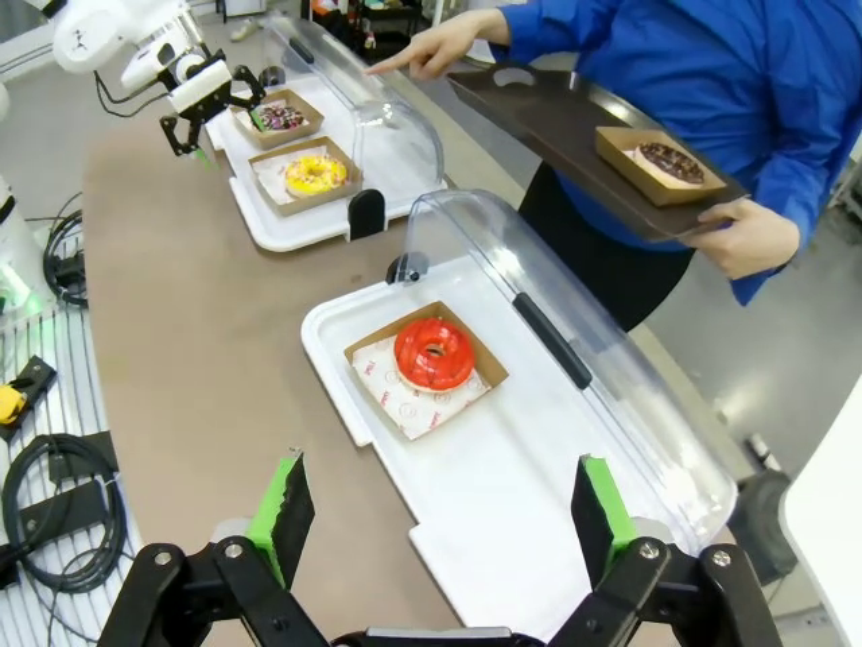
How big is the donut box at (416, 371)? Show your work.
Actual span: about 13.6 cm
Opposite edges: (374, 400), (473, 334)
Apparent span = sqrt((473 - 374)^2 + (400 - 334)^2) = 119 px
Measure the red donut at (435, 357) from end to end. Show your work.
Actual span: about 8.8 cm
Opposite edges: (395, 355), (473, 355)
Apparent span = 473 - 395 = 78 px
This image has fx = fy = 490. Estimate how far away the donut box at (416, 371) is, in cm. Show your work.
Distance = focal length * actual span / apparent span = 490 * 13.6 / 119 = 56.0 cm
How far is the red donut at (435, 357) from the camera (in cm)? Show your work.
Distance = focal length * actual span / apparent span = 490 * 8.8 / 78 = 55.3 cm
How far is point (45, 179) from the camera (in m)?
1.83
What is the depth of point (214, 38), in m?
2.84
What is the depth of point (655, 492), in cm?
34.5
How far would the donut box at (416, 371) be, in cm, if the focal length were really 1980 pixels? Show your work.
Distance = focal length * actual span / apparent span = 1980 * 13.6 / 119 = 226.3 cm
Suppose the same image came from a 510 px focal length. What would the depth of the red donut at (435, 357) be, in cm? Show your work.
Distance = focal length * actual span / apparent span = 510 * 8.8 / 78 = 57.5 cm
